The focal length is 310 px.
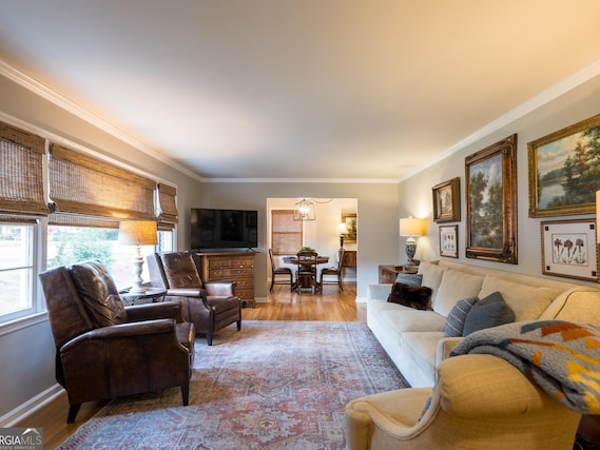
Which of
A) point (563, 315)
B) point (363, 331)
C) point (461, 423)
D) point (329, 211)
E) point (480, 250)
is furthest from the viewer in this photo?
point (329, 211)

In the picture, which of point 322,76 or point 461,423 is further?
point 322,76

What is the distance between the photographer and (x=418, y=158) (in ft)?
13.9

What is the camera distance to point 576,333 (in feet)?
2.56

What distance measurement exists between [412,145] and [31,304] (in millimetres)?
3915

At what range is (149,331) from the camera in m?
2.18

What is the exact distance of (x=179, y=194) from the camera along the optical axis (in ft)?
16.0

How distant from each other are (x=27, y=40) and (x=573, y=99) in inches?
135

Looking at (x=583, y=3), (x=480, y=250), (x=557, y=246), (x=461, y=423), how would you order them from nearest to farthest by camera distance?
(x=461, y=423)
(x=583, y=3)
(x=557, y=246)
(x=480, y=250)

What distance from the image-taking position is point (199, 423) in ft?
6.83

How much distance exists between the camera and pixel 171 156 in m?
4.27

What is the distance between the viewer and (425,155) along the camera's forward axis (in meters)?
4.06

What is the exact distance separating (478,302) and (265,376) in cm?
188

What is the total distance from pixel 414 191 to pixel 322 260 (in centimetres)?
259

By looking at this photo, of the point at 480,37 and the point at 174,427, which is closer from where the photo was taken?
the point at 480,37

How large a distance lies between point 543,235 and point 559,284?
39cm

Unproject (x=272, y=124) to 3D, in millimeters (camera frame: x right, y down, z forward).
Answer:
(-262, -978, 3003)

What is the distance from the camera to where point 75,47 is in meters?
1.83

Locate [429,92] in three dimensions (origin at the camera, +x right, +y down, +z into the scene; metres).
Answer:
(0.99, -1.01, 2.29)

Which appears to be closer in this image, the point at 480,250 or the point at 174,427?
the point at 174,427

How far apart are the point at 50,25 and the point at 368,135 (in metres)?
2.61

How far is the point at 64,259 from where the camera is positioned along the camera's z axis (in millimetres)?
2768

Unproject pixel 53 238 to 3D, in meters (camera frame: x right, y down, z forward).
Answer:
(-2.05, 0.11, 2.65)
